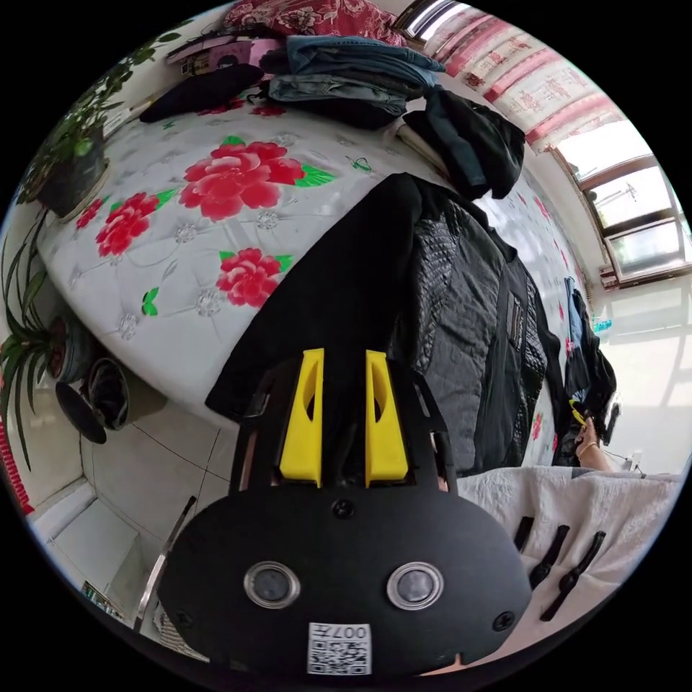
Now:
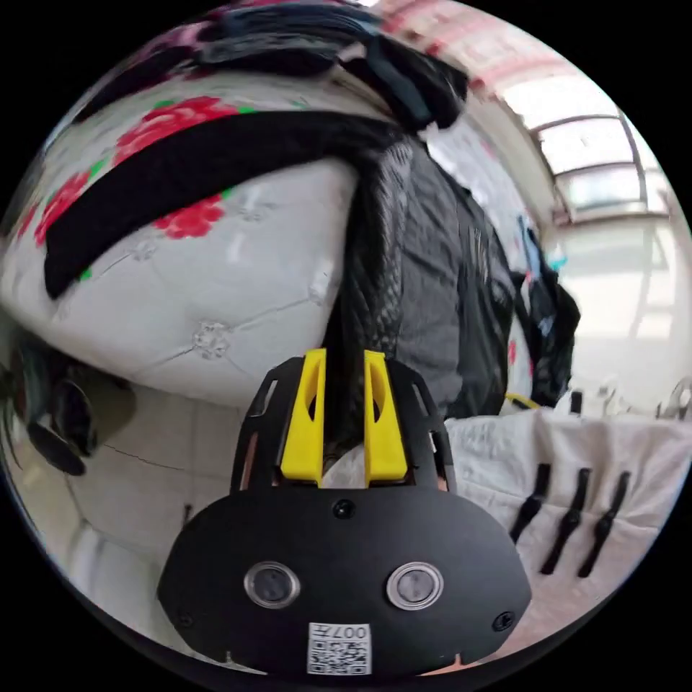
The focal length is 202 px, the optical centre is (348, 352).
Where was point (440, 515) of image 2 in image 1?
on the gripper
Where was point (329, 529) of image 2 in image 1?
on the gripper
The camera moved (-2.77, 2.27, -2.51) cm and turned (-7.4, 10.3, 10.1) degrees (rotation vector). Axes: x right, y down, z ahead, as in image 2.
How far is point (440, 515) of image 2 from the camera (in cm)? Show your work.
In image 1: it moves with the camera, so can't triangulate
Depth ~ 4.2 cm
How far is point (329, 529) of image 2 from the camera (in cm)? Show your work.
In image 1: it moves with the camera, so can't triangulate
Depth ~ 4.0 cm
